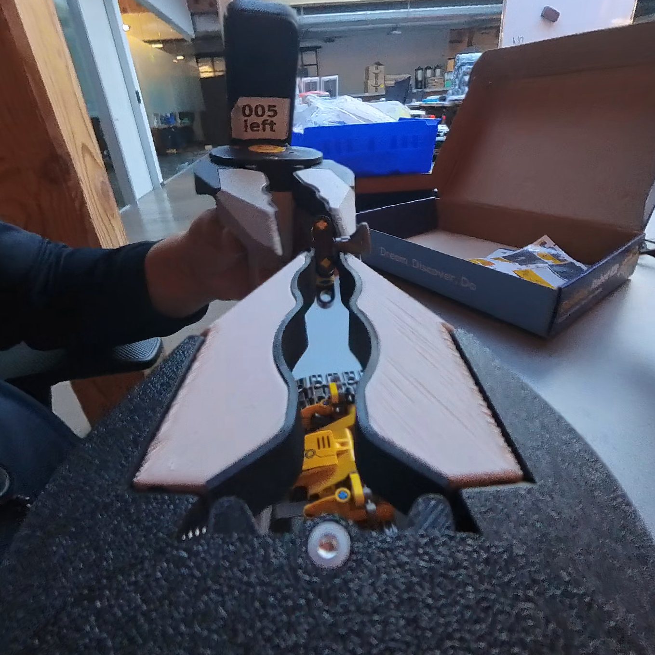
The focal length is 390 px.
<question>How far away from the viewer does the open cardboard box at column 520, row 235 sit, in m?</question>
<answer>0.588 m</answer>
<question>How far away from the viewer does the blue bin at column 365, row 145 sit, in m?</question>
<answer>0.741 m</answer>
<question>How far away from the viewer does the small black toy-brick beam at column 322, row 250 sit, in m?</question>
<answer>0.145 m</answer>
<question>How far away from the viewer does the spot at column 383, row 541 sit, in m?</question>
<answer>0.055 m</answer>
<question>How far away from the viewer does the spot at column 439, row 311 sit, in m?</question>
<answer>0.452 m</answer>
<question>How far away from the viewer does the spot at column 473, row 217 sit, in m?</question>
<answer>0.641 m</answer>
